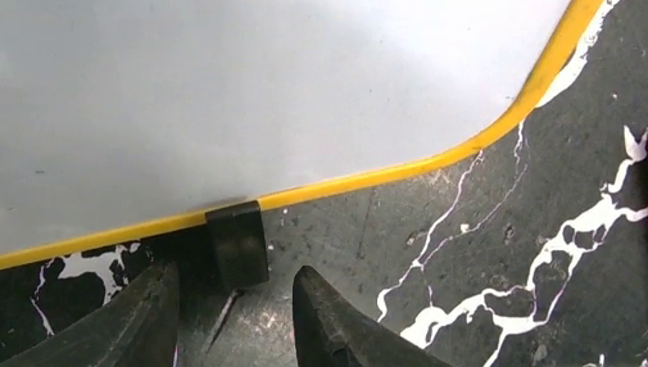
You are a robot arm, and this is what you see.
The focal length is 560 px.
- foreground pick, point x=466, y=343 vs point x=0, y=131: point x=0, y=131
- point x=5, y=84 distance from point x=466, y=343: 16.8 centimeters
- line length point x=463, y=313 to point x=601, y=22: 10.4 centimeters
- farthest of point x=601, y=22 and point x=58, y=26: point x=601, y=22
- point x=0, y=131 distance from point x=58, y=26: 2.6 centimeters
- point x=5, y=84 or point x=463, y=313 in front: point x=5, y=84
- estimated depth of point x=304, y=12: 9.2 centimeters
